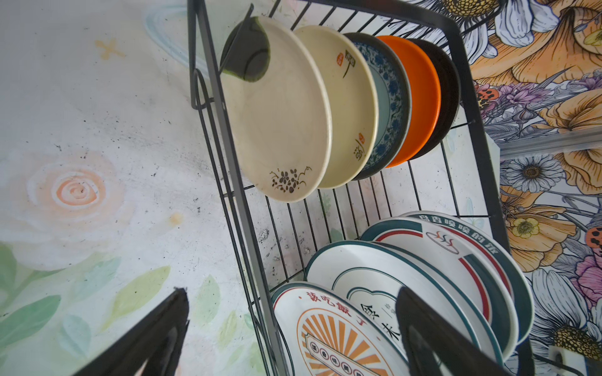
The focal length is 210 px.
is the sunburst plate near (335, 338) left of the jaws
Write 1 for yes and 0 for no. 0
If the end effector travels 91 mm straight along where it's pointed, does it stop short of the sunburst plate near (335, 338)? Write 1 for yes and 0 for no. 0
